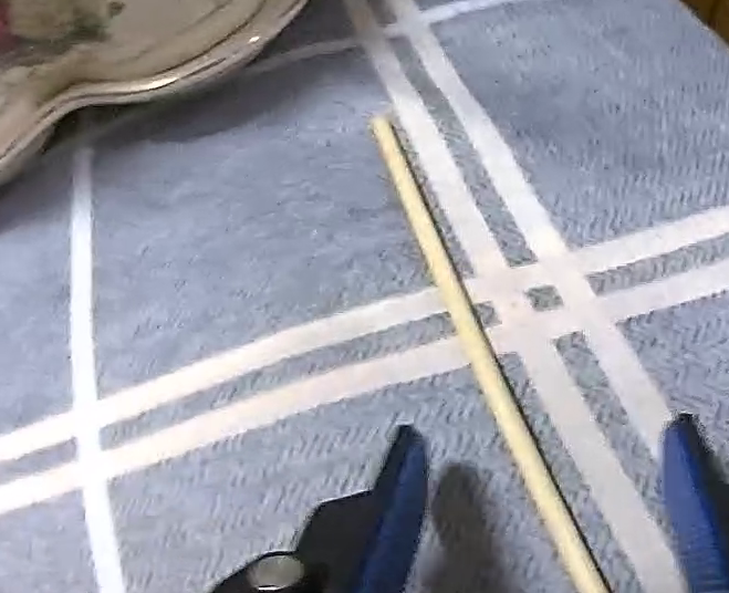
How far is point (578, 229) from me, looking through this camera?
16.1 centimeters
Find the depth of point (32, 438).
16.8 centimeters
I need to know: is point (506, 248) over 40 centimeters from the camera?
nope
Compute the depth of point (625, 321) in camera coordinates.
14.4 centimeters
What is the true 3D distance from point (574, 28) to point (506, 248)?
9.4 centimeters
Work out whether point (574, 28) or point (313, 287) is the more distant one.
point (574, 28)
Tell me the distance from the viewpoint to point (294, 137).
20.5 centimeters
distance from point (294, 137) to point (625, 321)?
11.4 centimeters
